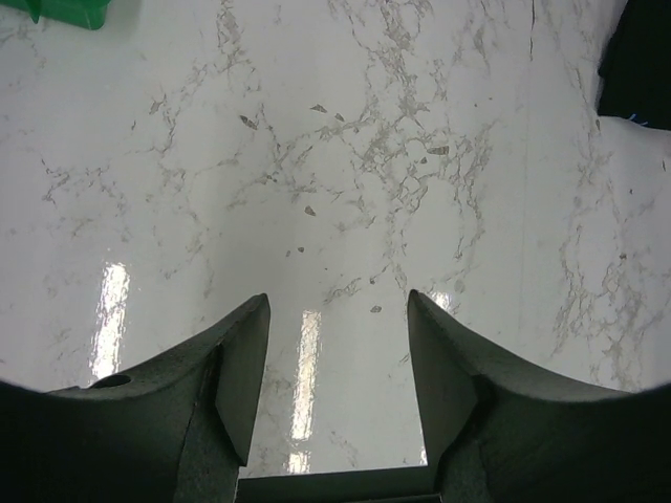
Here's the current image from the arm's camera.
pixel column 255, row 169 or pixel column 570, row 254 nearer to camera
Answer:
pixel column 255, row 169
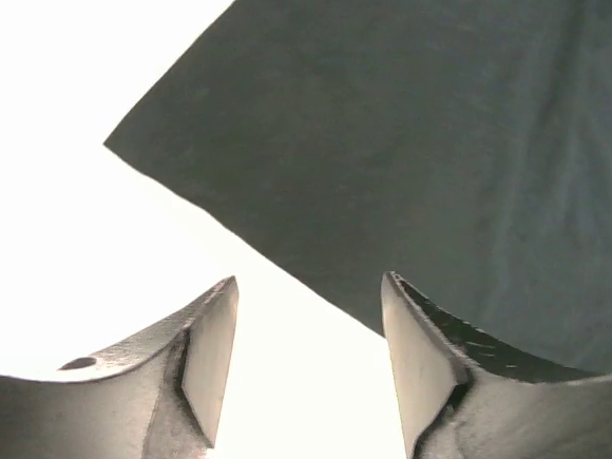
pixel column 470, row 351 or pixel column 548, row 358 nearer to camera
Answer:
pixel column 470, row 351
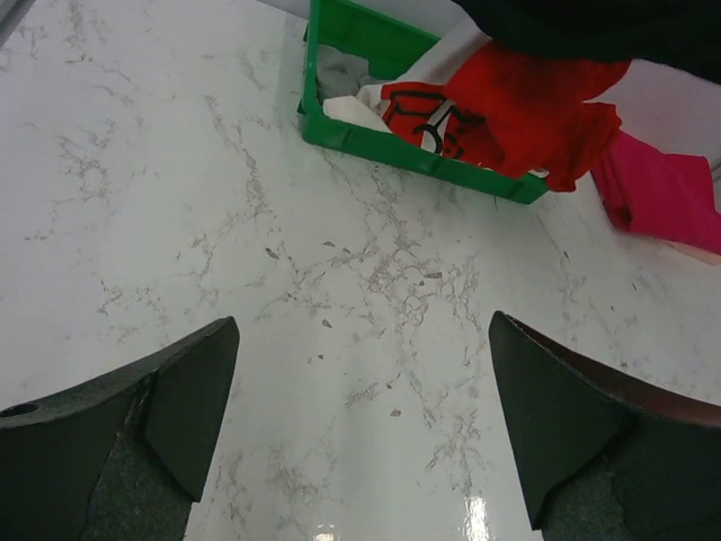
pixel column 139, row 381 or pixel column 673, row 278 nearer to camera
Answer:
pixel column 139, row 381
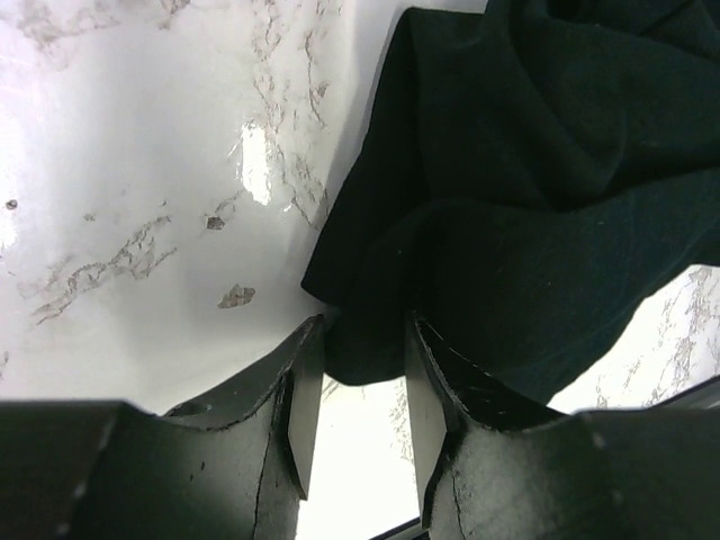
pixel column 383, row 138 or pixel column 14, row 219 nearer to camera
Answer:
pixel column 14, row 219
